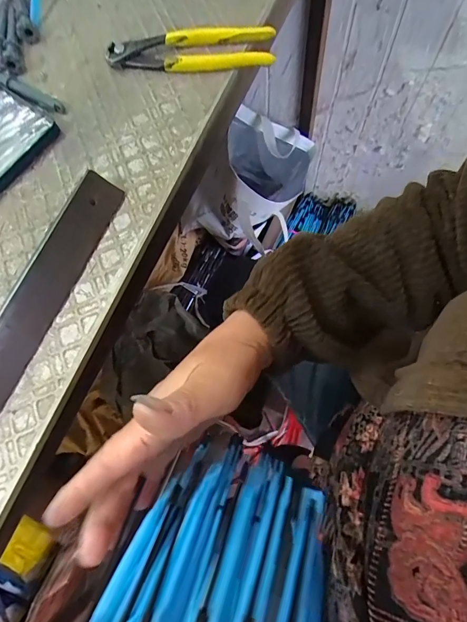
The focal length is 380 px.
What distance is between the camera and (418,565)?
0.561ft

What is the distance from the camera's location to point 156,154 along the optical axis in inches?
13.95

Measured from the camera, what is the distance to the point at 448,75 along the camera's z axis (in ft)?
2.112

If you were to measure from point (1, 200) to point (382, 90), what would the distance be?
746mm

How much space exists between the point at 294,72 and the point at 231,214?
0.392 metres

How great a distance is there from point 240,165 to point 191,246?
0.904ft

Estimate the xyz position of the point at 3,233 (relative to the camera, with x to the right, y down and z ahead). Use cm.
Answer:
(-20.9, -7.1, 34.3)

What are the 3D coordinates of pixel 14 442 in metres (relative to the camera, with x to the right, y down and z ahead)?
(-0.164, 0.098, 0.281)

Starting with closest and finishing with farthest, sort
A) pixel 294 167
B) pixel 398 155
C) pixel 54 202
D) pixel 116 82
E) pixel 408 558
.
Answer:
pixel 408 558, pixel 54 202, pixel 116 82, pixel 398 155, pixel 294 167

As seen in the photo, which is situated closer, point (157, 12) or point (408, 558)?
point (408, 558)

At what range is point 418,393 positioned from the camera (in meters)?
0.208

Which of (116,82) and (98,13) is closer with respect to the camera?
(116,82)

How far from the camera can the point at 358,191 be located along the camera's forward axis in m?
1.087

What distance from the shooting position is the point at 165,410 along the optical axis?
165 millimetres

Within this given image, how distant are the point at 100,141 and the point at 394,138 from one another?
0.732m

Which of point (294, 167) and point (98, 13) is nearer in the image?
point (98, 13)

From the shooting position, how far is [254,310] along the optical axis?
0.800 ft

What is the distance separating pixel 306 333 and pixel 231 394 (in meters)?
0.071

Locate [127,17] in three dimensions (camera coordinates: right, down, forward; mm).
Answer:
(-120, -334, 426)

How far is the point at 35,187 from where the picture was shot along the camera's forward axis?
357mm

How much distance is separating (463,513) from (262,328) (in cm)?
13.8

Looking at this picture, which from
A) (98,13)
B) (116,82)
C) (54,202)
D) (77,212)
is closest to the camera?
(77,212)

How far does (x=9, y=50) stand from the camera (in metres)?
0.400
